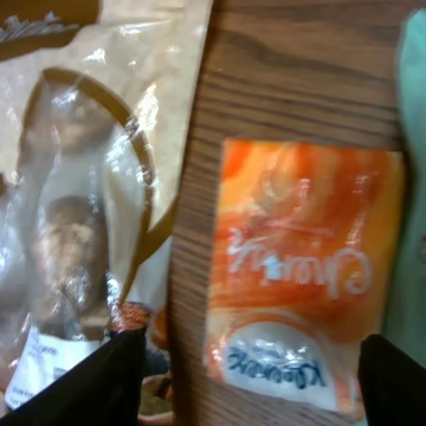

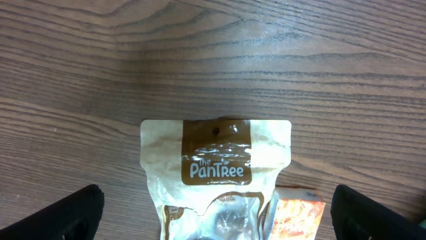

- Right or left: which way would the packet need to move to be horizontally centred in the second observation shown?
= left
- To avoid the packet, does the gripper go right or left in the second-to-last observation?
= left
